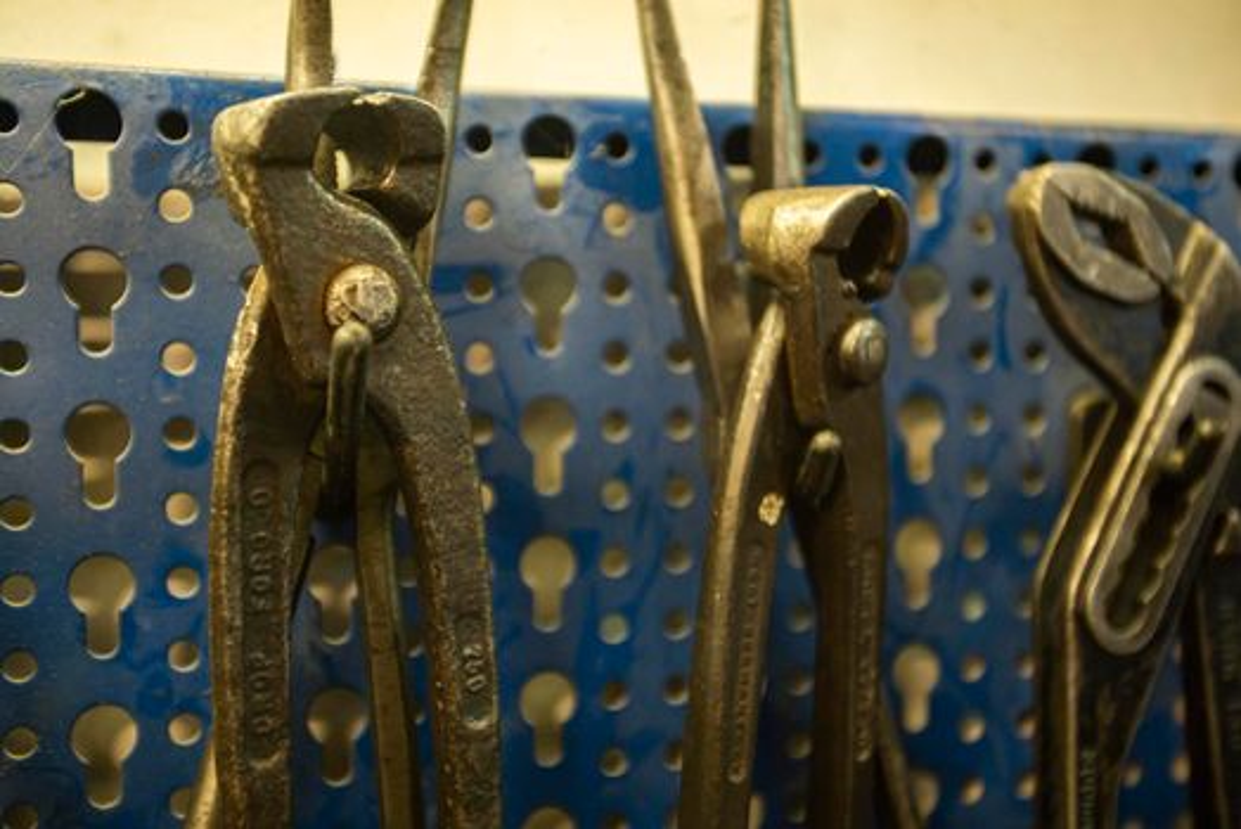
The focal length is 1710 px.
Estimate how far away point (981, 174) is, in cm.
43.2
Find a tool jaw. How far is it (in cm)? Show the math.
Location: (328, 195)
Endpoints: (294, 365), (349, 88)
Apparent span = √((349 − 294)² + (365 − 88)²) = 282 px
Real span ≈ 4.9 cm
Depth = focal length × real span ÷ apparent span = 1710 × 4.9 ÷ 282 = 29.7 cm
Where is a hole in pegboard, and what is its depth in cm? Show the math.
Location: (88, 138)
Endpoints: (84, 88), (95, 200)
Apparent span = √((95 − 84)² + (200 − 88)²) = 113 px
Real span ≈ 2.4 cm
Depth = focal length × real span ÷ apparent span = 1710 × 2.4 ÷ 113 = 36.3 cm
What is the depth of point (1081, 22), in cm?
48.6
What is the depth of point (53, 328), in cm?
36.6
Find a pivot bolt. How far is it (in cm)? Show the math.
Location: (363, 299)
Endpoints: (328, 292), (399, 304)
Apparent span = √((399 − 328)² + (304 − 292)²) = 72 px
Real span ≈ 1.2 cm
Depth = focal length × real span ÷ apparent span = 1710 × 1.2 ÷ 72 = 28.5 cm
